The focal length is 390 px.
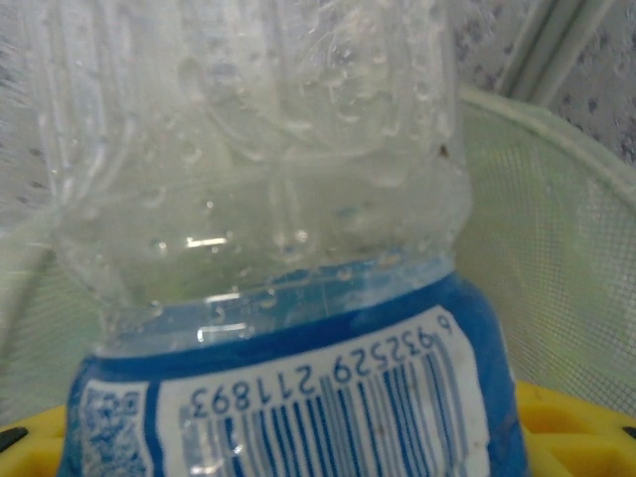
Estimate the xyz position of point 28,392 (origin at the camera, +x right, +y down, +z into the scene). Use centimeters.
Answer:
(-10.6, 5.6, 14.0)

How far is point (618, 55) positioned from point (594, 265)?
258 millimetres

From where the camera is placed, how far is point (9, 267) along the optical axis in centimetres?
14.5

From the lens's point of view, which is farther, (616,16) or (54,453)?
(616,16)

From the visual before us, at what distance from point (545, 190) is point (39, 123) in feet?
1.343

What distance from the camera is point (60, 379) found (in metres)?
0.154

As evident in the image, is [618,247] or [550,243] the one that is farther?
[550,243]

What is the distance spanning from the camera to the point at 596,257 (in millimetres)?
170

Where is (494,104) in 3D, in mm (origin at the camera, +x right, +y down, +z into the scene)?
(82, -62, 179)

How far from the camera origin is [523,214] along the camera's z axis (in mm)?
199

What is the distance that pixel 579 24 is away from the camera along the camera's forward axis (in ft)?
1.112

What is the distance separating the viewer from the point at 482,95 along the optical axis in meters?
0.182

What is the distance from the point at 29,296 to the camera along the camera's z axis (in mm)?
149

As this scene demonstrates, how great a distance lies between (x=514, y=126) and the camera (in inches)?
7.01

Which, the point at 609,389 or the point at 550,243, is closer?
the point at 609,389

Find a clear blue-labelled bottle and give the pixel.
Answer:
(268, 298)

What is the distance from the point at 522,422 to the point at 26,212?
1.811ft
